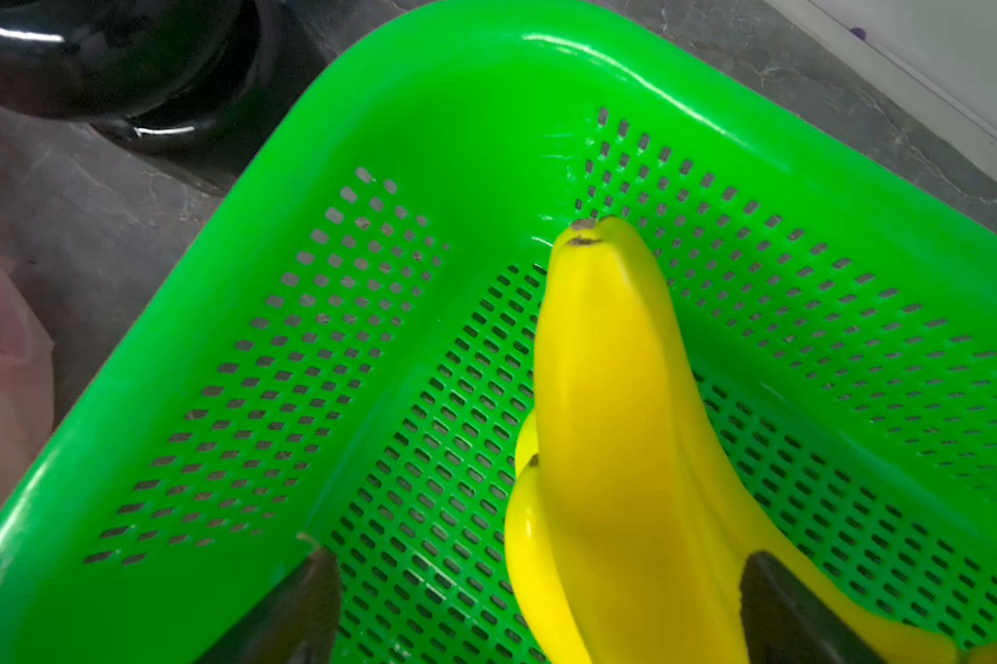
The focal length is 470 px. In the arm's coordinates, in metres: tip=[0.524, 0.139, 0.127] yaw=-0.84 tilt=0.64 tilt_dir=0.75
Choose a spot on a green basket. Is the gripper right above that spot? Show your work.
Green basket: pixel (960, 421)
Spot straight below the gripper: (541, 490)
Gap right in the picture: about 0.138 m
Gap up in the picture: about 0.029 m
Picture right, in the arm's axes = (cos(yaw), sin(yaw)) = (cos(-0.84), sin(-0.84)) = (0.667, -0.745)
Picture up, in the arm's axes = (-sin(yaw), cos(yaw)) = (0.745, 0.667)
Move = gap right * picture right + gap up * picture up = 0.138 * (0.667, -0.745) + 0.029 * (0.745, 0.667) = (0.114, -0.083) m
Target = tip + move = (0.524, 0.139) + (0.114, -0.083) = (0.638, 0.056) m
Distance to move = sqrt(0.114^2 + (-0.083)^2) = 0.141 m
Lined up (within 0.02 m)? 0.141 >= 0.02, so no
